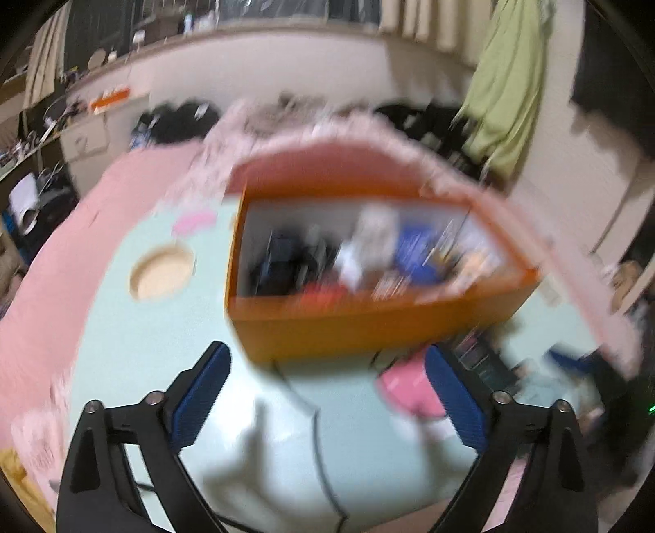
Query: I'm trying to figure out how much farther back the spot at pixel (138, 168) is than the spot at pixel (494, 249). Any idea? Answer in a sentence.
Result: It's 0.531 m deeper.
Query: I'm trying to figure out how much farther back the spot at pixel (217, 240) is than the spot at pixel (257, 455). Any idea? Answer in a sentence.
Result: It's 0.134 m deeper.
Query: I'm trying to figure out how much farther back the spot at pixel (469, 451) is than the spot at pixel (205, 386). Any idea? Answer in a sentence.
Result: It's 0.050 m deeper.
